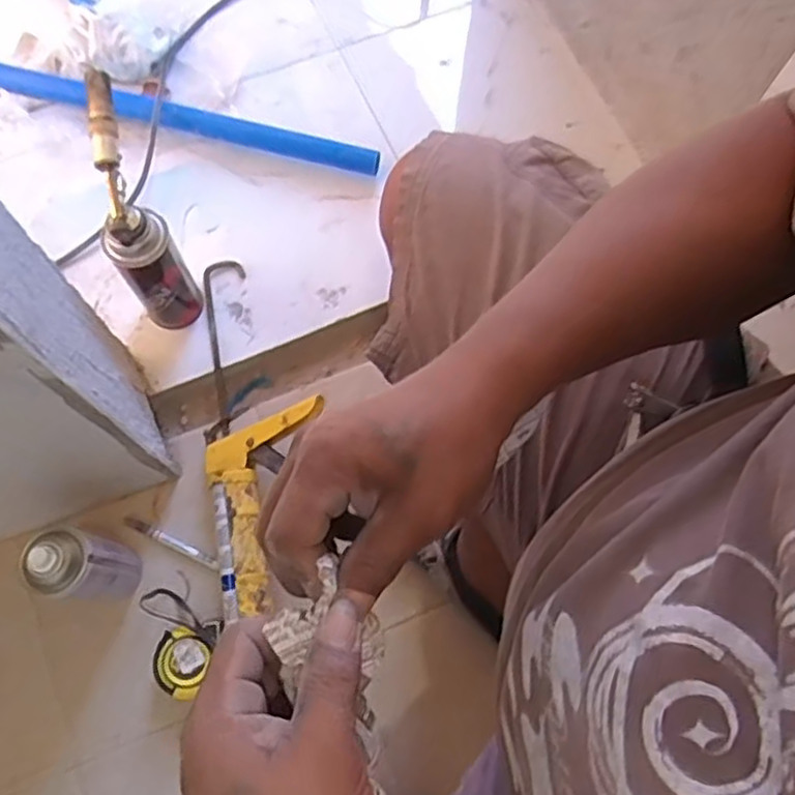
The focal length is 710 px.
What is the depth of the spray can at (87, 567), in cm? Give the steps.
Edge pixels: (20, 560), (141, 564)
True span across the line of sight ≈ 12.0 cm
Span in the image = √((141 - 20)² + (564 - 560)²) = 121 px
Distance from the camera = focal length × true span / span in the image = 710 × 12.0 / 121 = 70.4 cm
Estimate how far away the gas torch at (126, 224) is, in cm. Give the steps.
Edge pixels: (87, 69), (195, 321)
True span across the line of sight ≈ 29.1 cm
Span in the image = √((195 - 87)² + (321 - 69)²) = 274 px
Distance from the camera = focal length × true span / span in the image = 710 × 29.1 / 274 = 75.4 cm
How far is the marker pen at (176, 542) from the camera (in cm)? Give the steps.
Edge pixels: (124, 517), (218, 567)
True span across the line of sight ≈ 11.9 cm
Span in the image = √((218 - 124)² + (567 - 517)²) = 106 px
Distance from the camera = focal length × true span / span in the image = 710 × 11.9 / 106 = 79.7 cm
